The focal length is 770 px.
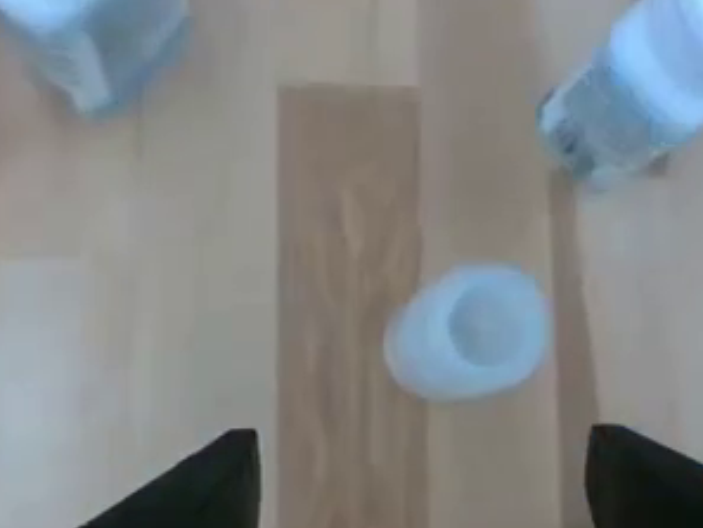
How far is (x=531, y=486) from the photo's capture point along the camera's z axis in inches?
9.34

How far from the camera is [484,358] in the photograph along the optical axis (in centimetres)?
19.2

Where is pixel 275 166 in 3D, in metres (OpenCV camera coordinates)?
(-0.024, -0.030, 0.246)

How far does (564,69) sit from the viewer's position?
26.6 cm

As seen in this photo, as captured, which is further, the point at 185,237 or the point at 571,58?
the point at 571,58

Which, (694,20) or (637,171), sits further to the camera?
(637,171)

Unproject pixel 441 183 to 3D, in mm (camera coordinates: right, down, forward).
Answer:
(29, -26, 252)

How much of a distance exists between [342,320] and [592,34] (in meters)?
0.132

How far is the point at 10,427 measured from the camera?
0.725ft

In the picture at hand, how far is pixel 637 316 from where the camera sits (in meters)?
0.253

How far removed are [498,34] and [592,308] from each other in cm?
9.7

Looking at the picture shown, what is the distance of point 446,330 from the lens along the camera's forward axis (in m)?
0.194

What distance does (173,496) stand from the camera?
0.080 m

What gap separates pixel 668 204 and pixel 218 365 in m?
0.159

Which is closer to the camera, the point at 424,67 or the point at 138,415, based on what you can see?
the point at 138,415

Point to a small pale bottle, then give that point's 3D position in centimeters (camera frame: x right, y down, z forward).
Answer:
(469,332), at (3.0, 1.8, 19.7)

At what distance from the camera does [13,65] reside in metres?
0.242

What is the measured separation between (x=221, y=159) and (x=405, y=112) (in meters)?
0.062
